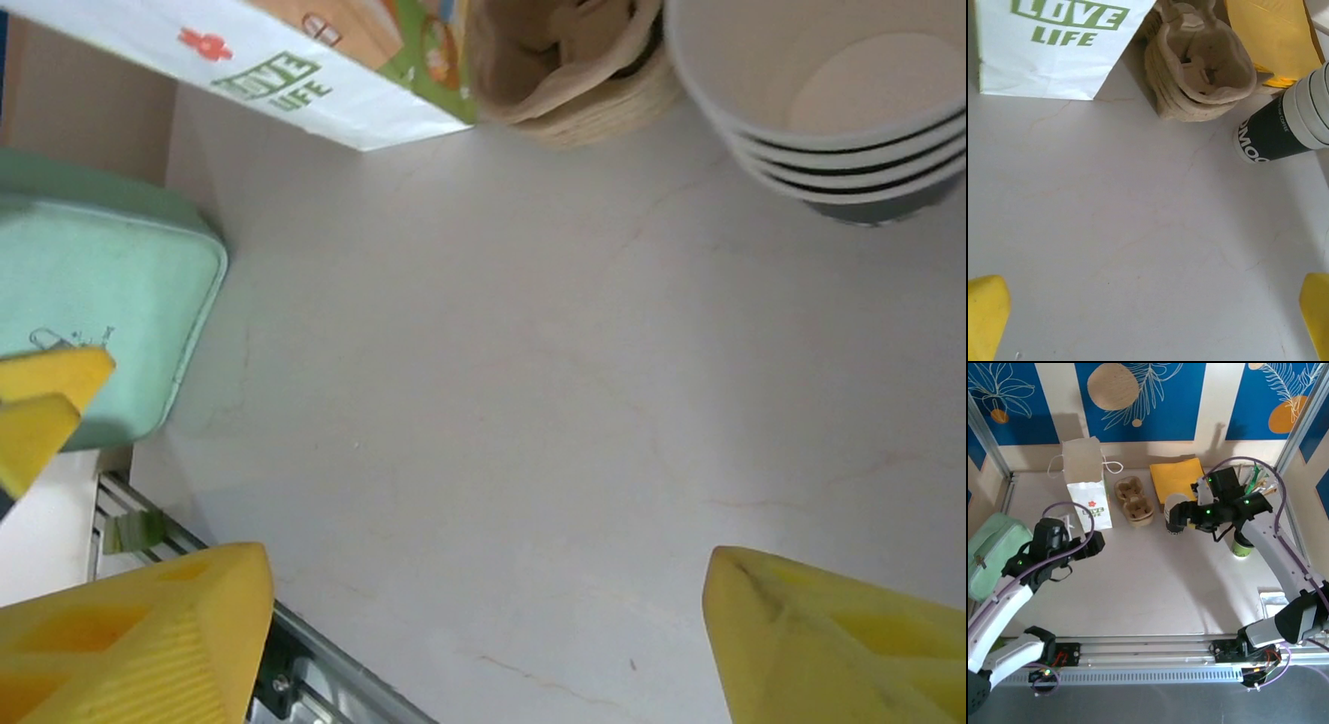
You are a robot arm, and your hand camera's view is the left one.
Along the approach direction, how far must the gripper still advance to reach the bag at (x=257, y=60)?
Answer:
27.7 centimetres.
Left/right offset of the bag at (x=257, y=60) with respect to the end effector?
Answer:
12.1 centimetres left.
